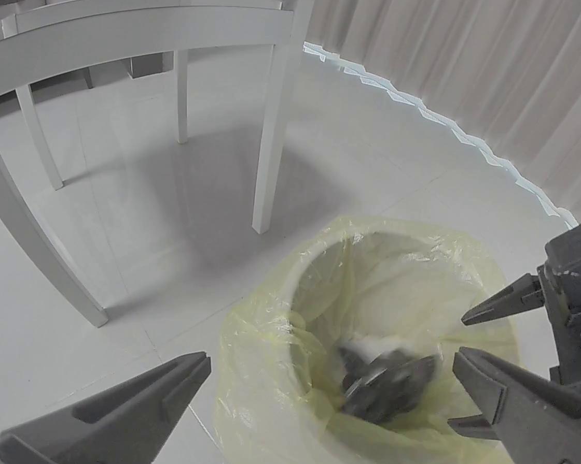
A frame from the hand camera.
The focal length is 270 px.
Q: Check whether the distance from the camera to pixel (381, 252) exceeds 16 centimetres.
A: yep
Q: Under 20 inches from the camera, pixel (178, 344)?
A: yep
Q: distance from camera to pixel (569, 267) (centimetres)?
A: 8.9 centimetres
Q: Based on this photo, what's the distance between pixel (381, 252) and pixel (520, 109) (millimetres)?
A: 1250 millimetres
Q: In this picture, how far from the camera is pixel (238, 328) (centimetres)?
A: 19.7 centimetres
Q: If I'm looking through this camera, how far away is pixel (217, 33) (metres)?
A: 0.218 metres
